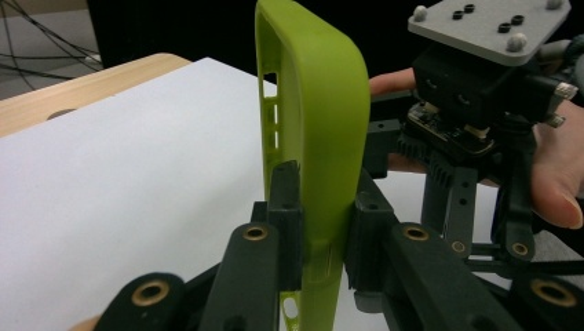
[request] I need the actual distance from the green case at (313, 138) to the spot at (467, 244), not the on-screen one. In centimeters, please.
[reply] 9.2 cm.
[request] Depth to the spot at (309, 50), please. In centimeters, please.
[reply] 7.1 cm.
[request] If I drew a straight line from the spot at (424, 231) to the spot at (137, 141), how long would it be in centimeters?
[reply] 32.8 cm.
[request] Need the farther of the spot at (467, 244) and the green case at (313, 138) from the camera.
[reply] The spot at (467, 244).
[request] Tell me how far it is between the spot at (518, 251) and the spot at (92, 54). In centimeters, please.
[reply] 212.2 cm.
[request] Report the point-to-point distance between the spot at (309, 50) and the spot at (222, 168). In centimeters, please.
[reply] 26.6 cm.
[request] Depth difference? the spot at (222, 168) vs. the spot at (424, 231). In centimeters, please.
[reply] 25.2 cm.
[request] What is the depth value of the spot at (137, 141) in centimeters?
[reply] 32.7 cm.
